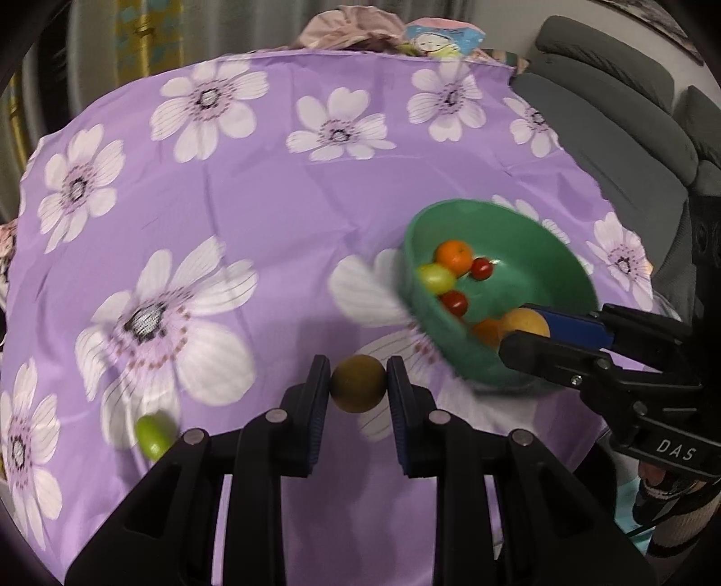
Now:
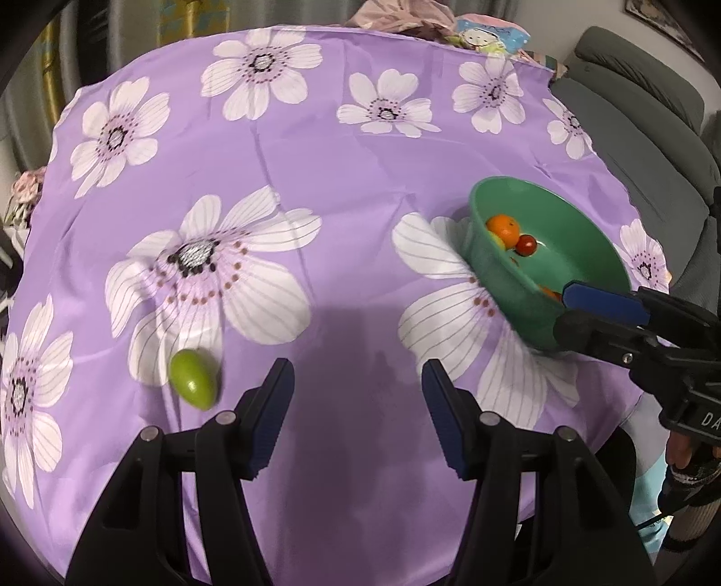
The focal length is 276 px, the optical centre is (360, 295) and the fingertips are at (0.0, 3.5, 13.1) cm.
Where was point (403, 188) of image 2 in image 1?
[347, 224]
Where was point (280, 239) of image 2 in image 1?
[220, 300]
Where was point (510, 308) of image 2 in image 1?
[452, 352]
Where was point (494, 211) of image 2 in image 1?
[443, 238]
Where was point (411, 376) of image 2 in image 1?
[352, 429]
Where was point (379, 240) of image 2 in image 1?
[316, 290]
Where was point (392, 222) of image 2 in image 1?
[329, 269]
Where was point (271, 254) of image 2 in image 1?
[213, 316]
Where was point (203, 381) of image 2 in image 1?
[163, 444]
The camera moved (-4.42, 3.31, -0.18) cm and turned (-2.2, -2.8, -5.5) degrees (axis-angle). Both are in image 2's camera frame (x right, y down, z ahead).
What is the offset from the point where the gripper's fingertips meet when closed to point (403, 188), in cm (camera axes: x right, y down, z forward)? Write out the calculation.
Match in image 1: (347, 224)
Lens distortion: too large to triangulate
Depth by eye: about 31.5 cm
Right of the camera: about 5.2 cm
Down from the camera: about -13.0 cm
From the fingertips = (right, down, depth) - fingertips = (5.2, -13.0, 31.5) - (0.0, 3.5, 13.1) = (5.2, -16.5, 18.4) cm
Is that point where the fingertips would close? no
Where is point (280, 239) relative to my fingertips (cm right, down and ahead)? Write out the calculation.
Match in image 1: (220, 300)
Lens distortion: too large to triangulate
Depth by eye: about 23.0 cm
Right of the camera: about -7.0 cm
Down from the camera: about -4.8 cm
From the fingertips = (right, down, depth) - fingertips = (-7.0, -4.8, 23.0) - (0.0, 3.5, 13.1) = (-7.0, -8.3, 9.9) cm
Is that point where the fingertips would close? no
